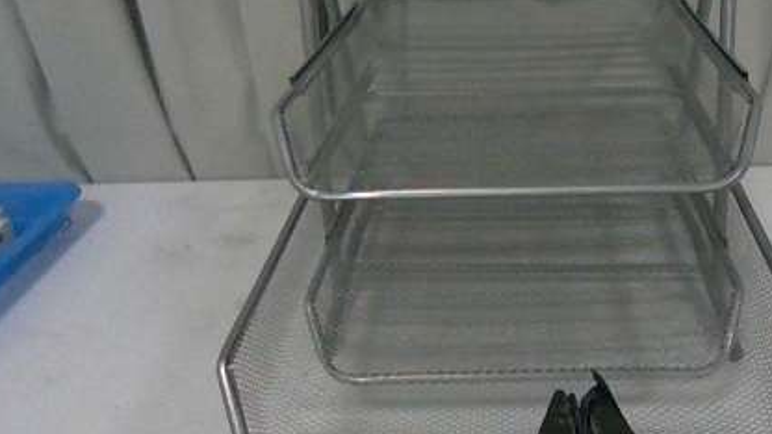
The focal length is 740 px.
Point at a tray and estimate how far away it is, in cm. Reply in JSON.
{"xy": [587, 89], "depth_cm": 69.2}
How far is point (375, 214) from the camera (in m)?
0.668
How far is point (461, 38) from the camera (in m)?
0.664
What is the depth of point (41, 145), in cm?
71.1
